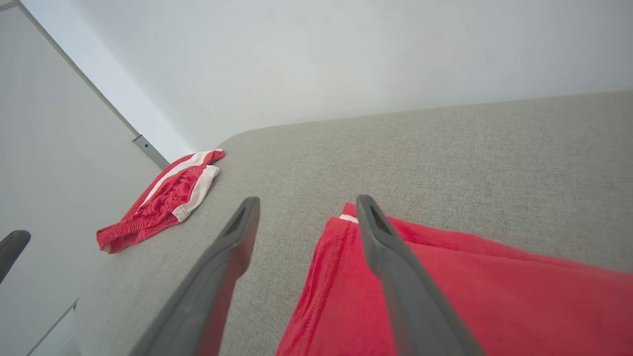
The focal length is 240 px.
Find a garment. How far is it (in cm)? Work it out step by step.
Position in the image: (174, 194)
Edge pixels: (111, 253), (222, 150)
Size in the image = √((222 − 111)² + (253 − 150)²) = 151 px
Actual size ≈ 27.2 cm
Depth = focal length × actual size / size in the image = 240 × 27.2 / 151 = 43.2 cm
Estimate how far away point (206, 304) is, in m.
0.062
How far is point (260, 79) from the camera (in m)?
0.638
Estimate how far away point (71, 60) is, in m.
0.786
